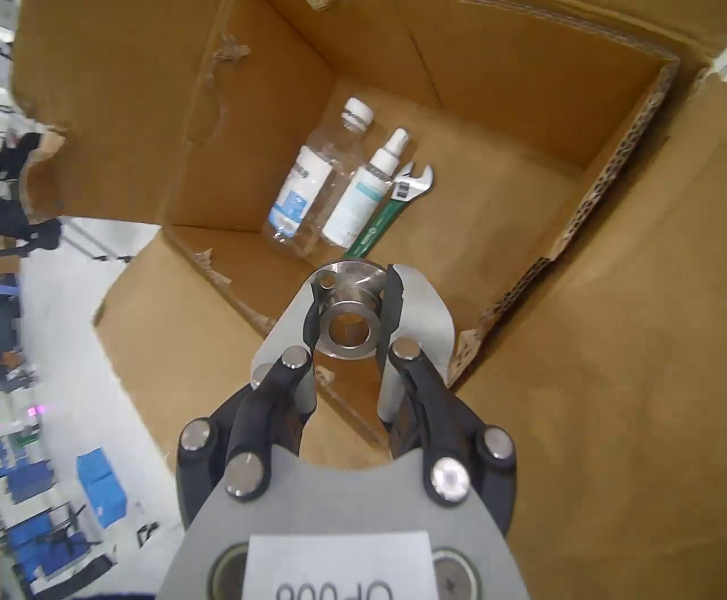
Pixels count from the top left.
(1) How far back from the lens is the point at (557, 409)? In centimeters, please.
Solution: 11.2 cm
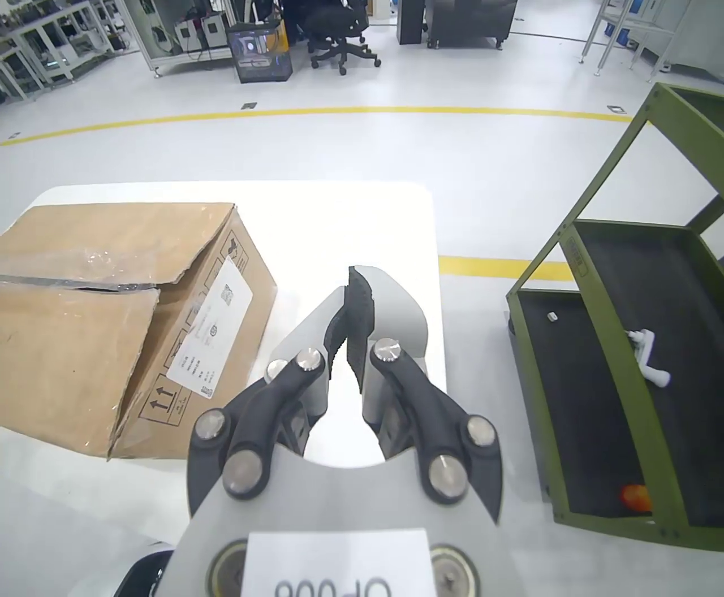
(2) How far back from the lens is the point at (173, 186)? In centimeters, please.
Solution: 60.6 cm
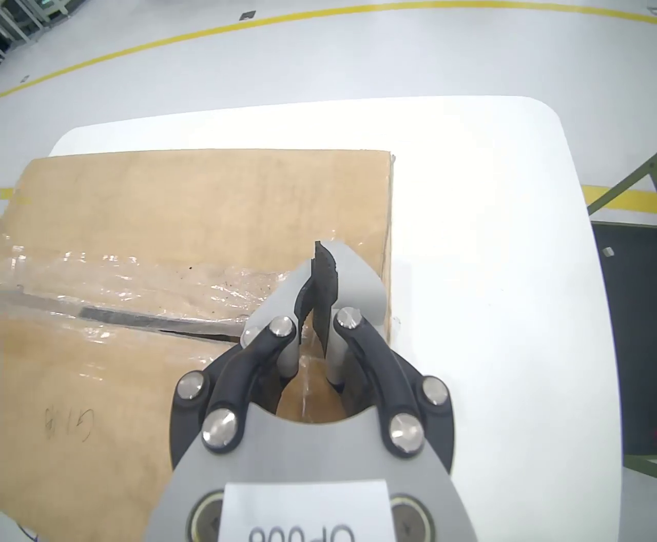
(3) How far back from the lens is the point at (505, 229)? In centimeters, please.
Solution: 28.0 cm
